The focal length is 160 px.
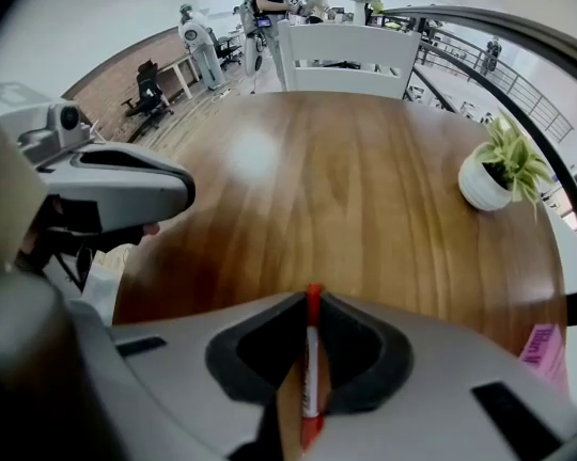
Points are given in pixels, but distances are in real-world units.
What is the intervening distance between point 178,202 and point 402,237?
158mm

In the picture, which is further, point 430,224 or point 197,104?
point 197,104

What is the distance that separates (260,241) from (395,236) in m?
0.110

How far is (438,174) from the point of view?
0.396ft

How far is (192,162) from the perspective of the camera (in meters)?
0.192

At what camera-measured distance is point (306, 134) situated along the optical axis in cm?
17.2

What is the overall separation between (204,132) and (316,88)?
1.218 ft

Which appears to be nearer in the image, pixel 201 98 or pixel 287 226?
pixel 287 226

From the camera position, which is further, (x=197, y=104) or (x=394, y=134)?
(x=197, y=104)

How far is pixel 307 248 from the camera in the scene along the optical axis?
0.123m

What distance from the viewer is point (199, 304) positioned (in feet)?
0.400

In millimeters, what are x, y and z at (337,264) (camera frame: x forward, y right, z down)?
(114, 35, 25)

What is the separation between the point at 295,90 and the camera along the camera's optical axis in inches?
15.24

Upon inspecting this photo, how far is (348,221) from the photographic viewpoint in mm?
124

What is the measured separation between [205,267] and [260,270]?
50 mm

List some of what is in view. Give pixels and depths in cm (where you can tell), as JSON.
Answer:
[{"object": "table", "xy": [371, 188], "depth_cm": 13.0}, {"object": "marker", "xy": [307, 369]}]

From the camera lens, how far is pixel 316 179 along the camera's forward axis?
0.474ft

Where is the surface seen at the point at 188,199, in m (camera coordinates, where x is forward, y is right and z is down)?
(0.090, -0.061, -0.018)
